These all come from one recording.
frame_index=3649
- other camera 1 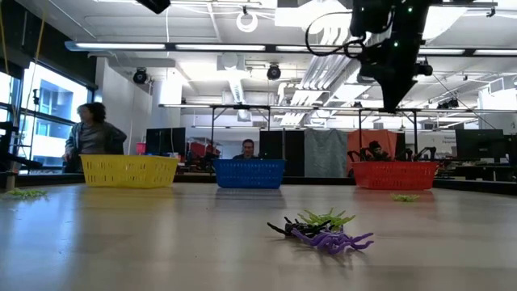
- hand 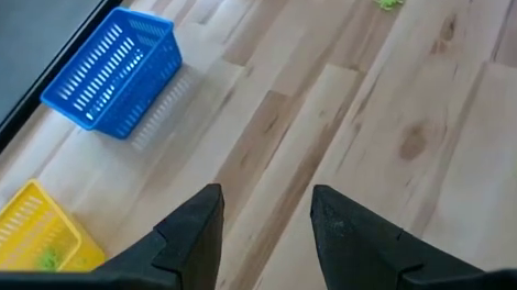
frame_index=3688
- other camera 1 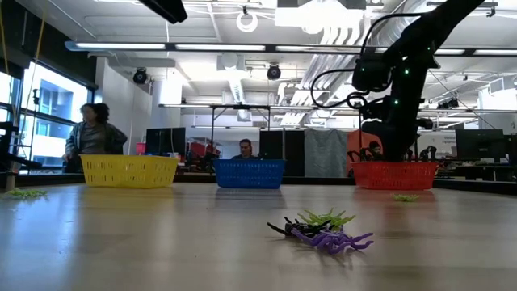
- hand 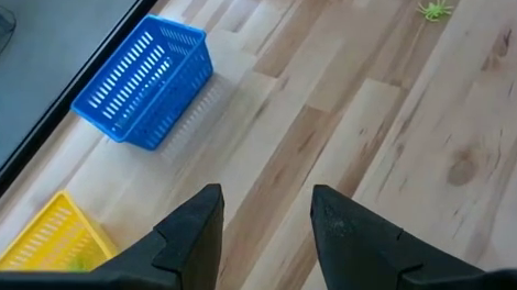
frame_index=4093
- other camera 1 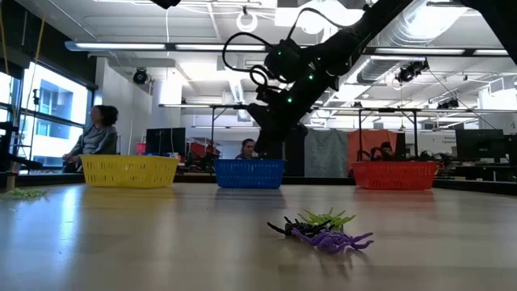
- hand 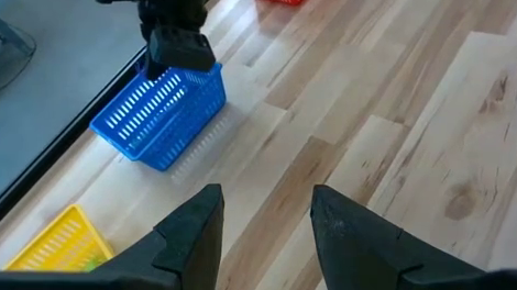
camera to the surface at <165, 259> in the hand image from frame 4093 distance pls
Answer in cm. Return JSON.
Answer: {"result_cm": 6.2}
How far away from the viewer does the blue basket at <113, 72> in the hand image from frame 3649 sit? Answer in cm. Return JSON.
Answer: {"result_cm": 46.4}
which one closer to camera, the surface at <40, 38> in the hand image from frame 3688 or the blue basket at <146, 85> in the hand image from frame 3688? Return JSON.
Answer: {"result": "blue basket at <146, 85> in the hand image from frame 3688"}
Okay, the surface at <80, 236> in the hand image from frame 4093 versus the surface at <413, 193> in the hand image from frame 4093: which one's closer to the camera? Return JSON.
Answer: {"result": "surface at <413, 193> in the hand image from frame 4093"}
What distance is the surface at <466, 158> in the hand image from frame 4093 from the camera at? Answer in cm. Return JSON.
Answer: {"result_cm": 32.6}
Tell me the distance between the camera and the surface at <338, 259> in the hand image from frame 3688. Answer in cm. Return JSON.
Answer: {"result_cm": 8.6}
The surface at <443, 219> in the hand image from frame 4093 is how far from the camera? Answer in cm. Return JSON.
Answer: {"result_cm": 30.2}
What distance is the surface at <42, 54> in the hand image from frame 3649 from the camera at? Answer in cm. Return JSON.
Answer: {"result_cm": 214.2}
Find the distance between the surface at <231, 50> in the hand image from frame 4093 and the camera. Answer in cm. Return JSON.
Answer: {"result_cm": 52.0}
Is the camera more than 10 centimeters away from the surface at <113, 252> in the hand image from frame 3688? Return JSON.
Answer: {"result": true}
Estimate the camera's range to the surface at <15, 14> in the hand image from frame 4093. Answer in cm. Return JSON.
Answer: {"result_cm": 335.1}
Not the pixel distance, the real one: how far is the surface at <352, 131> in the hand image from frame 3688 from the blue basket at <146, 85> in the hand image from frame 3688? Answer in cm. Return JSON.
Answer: {"result_cm": 27.8}
